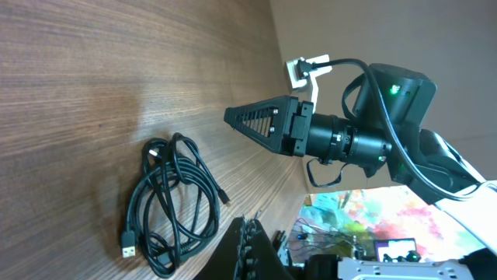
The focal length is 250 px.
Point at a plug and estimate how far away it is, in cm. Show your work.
Location: (128, 241)
Endpoints: (128, 230), (128, 257)
Apparent span = 257 − 230 = 27 px
Real span ≈ 2.7 cm
Depth = focal length × real span / apparent span = 250 × 2.7 / 27 = 25.0 cm
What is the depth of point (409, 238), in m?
2.15
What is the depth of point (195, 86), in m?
0.42
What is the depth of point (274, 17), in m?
0.93
